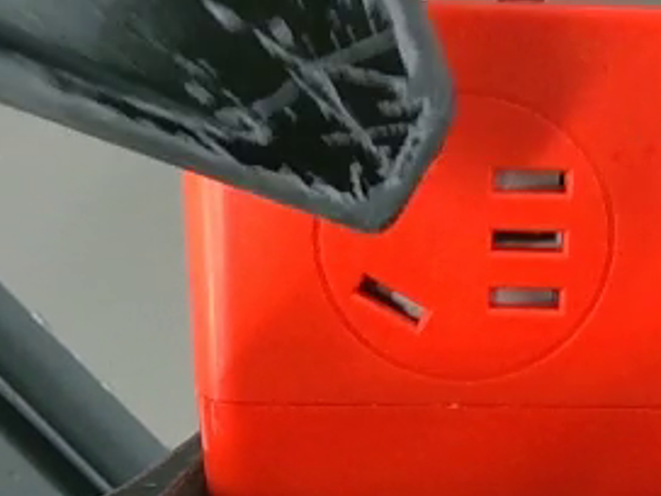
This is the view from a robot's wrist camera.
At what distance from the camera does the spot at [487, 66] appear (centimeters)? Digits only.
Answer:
9.7
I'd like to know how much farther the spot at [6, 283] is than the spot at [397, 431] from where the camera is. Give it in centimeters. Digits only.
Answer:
23.6
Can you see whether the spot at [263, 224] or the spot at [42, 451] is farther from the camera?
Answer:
spot at [42, 451]
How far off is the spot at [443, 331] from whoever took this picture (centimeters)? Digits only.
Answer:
10.5
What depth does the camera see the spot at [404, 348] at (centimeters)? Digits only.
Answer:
10.6
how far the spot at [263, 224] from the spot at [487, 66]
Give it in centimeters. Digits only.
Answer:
2.9
